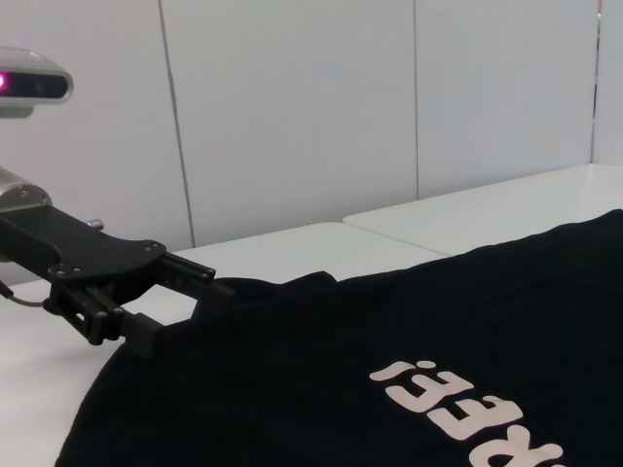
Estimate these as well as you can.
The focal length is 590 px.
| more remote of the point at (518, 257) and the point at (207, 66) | point at (207, 66) |
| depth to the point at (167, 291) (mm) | 638 |
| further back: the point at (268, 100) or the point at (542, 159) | point at (542, 159) |
